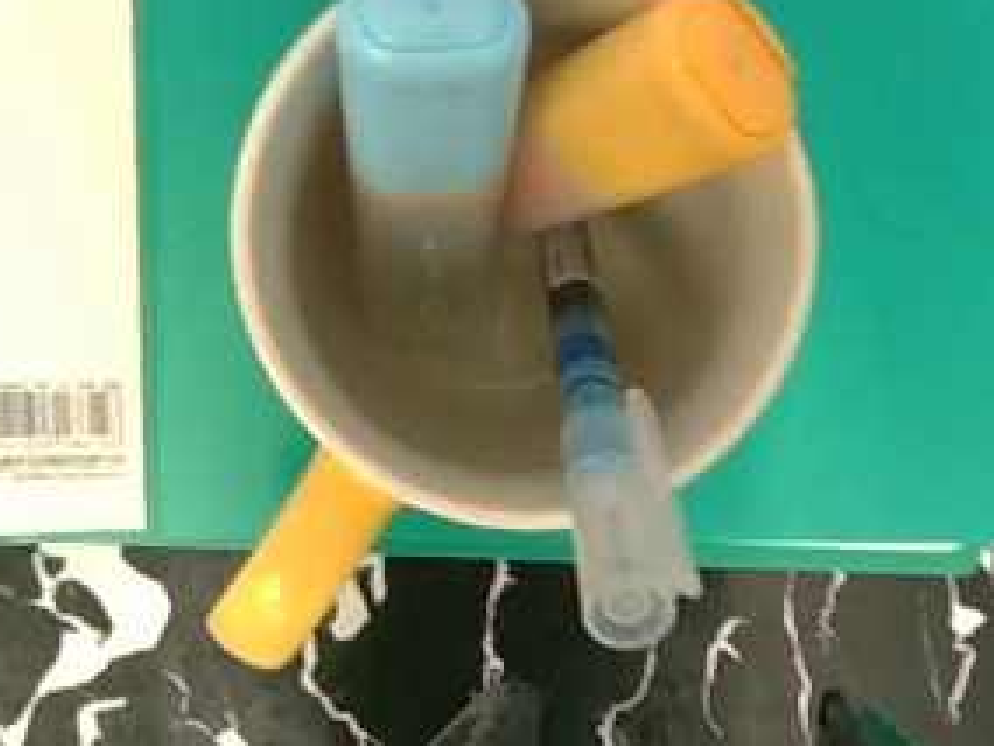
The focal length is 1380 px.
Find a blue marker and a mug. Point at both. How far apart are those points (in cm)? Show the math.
Blue marker: pixel (435, 29), depth ≈ 16.6 cm
Mug: pixel (435, 450), depth ≈ 21.1 cm
Offset in the image plane ≈ 4.9 cm
Depth offset = 21.1 − 16.6 = 4.5 cm
Total distance = √(offset in the image plane² + depth offset²) = √(4.9² + 4.5²) = 6.7 cm
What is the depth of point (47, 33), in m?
0.258
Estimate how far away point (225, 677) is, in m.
0.294
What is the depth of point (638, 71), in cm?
17.6
